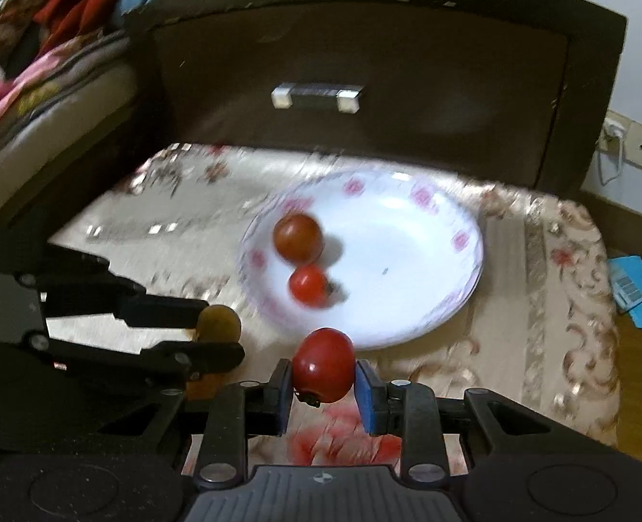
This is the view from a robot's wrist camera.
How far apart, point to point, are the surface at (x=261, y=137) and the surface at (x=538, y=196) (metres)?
0.309

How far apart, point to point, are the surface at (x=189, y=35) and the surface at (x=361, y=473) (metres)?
0.431

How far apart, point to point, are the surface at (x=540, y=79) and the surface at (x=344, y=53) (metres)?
0.176

